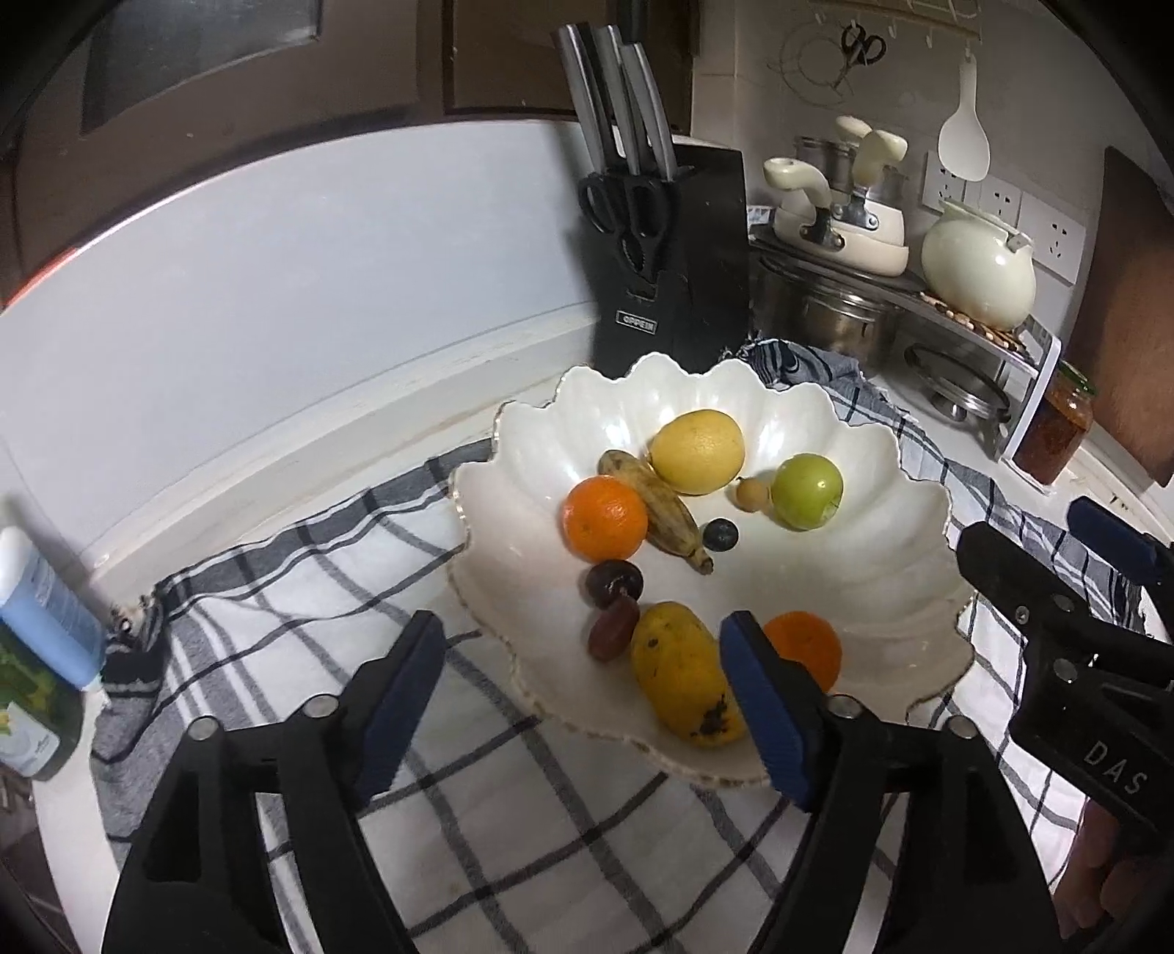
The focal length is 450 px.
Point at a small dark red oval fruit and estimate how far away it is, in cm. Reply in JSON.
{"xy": [609, 637], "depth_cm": 20.0}
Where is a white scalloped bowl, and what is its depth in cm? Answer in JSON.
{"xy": [878, 571], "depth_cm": 23.5}
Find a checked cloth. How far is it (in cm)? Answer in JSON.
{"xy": [515, 833], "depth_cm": 15.5}
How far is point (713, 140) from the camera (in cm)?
44.4
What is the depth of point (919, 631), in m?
0.18
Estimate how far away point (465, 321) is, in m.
0.35
